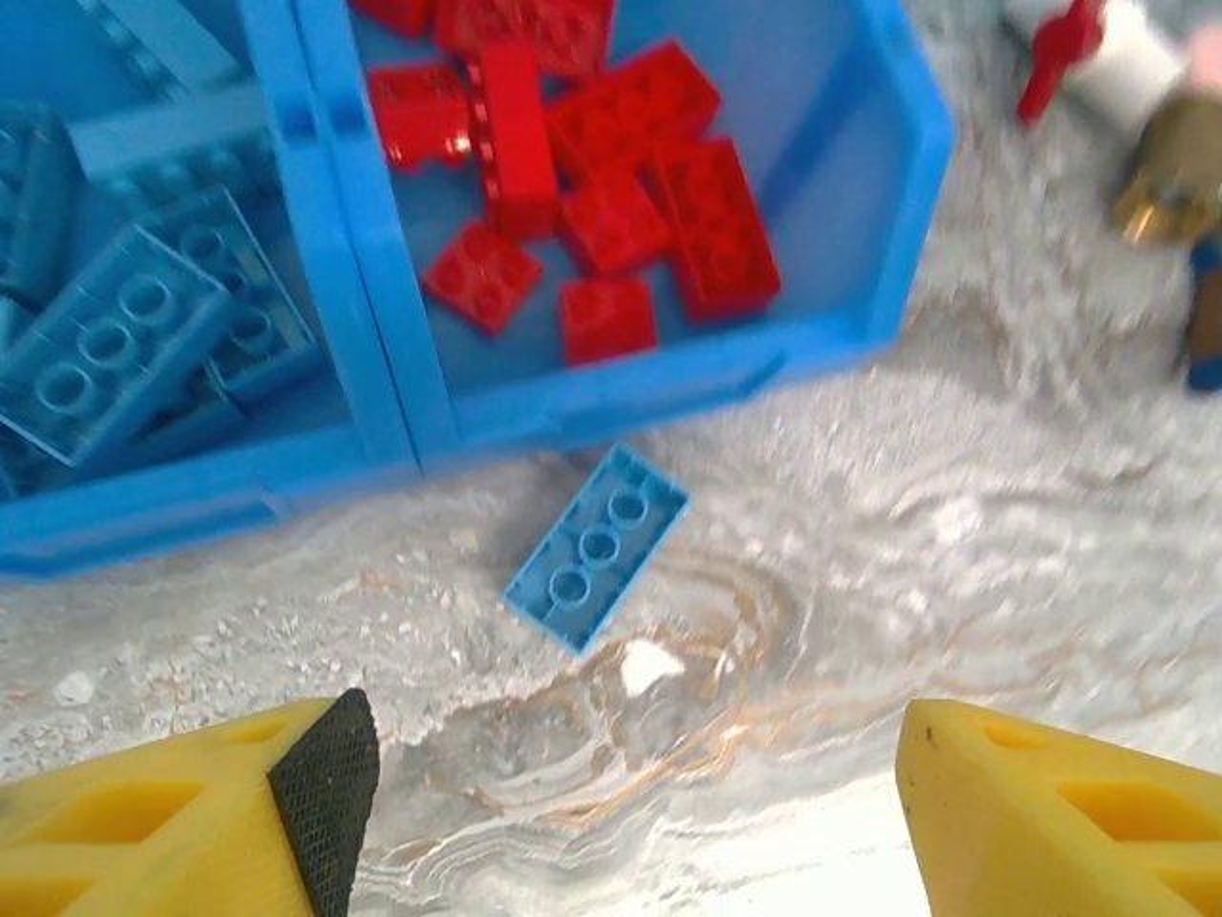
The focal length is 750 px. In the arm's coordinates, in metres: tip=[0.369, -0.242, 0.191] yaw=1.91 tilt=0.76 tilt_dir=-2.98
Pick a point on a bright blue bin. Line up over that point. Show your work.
Bright blue bin: at (631, 392)
Where the gripper would land: (550, 709)
Error right in the picture ≈ 0.018 m
Error up in the picture ≈ 0.089 m
Picture right, in the arm's axes = (cos(yaw), sin(yaw)) = (cos(1.91), sin(1.91)) = (-0.333, 0.943)
Picture up, in the arm's axes = (-sin(yaw), cos(yaw)) = (-0.943, -0.333)
Move = error right × picture right + error up × picture up = 0.018 × (-0.333, 0.943) + 0.089 × (-0.943, -0.333) = (-0.090, -0.013) m
Target = tip + move = (0.369, -0.242) + (-0.090, -0.013) = (0.279, -0.255) m
Distance to move = √((-0.090)² + (-0.013)²) = 0.091 m
Lined up to begin with (within 0.02 m)? 0.091 ≥ 0.02, so no
